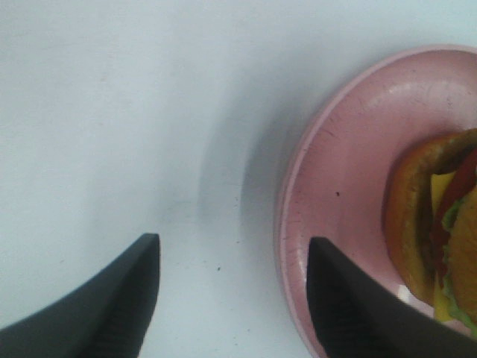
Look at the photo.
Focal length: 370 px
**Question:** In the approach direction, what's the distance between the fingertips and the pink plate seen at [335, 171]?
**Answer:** Approximately 8.4 centimeters.

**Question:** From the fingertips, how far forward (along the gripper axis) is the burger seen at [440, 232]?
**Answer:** Around 5.1 centimeters forward.

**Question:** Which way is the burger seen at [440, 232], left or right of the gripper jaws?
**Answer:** The answer is right.

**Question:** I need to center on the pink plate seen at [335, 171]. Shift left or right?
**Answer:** Right, that's it.

